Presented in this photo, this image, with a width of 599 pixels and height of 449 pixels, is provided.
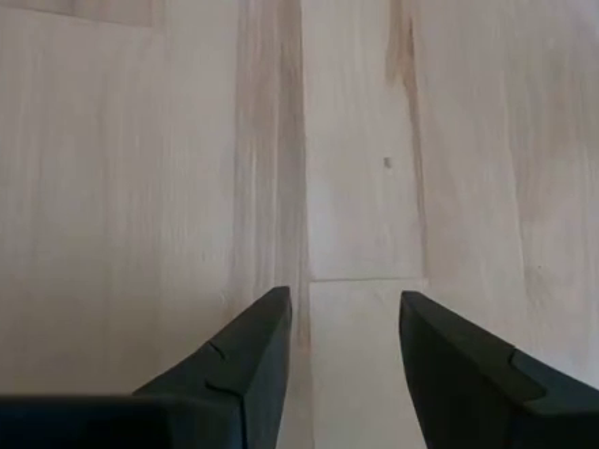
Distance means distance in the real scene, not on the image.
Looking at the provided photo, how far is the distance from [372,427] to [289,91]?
0.116 meters

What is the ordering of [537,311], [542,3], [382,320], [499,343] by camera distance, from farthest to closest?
1. [542,3]
2. [537,311]
3. [382,320]
4. [499,343]

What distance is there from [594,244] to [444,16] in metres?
0.119

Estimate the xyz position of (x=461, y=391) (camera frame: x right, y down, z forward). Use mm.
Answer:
(27, 28, 72)

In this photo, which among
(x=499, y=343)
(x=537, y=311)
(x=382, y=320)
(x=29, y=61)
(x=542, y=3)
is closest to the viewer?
(x=499, y=343)

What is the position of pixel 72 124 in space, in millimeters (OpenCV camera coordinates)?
(-65, -29, 126)

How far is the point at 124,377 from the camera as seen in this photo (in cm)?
12.1

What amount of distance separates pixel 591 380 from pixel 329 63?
16.8 centimetres

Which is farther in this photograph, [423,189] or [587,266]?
[587,266]

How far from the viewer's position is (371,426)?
14.3 cm

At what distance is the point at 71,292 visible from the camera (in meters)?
0.120

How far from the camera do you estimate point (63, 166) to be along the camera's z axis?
124mm

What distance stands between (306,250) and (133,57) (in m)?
0.080

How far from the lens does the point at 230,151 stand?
14.1cm

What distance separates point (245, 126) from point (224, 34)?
0.105 ft

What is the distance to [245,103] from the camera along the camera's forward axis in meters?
0.145

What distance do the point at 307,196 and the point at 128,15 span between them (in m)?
0.079

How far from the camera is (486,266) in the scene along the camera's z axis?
16.9 centimetres

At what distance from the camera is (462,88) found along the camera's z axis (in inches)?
7.05

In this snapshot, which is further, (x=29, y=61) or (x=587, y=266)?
(x=587, y=266)

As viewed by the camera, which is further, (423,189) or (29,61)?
(423,189)

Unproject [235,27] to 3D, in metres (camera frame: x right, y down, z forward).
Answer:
(-0.021, -0.066, 0.148)

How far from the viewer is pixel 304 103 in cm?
15.3
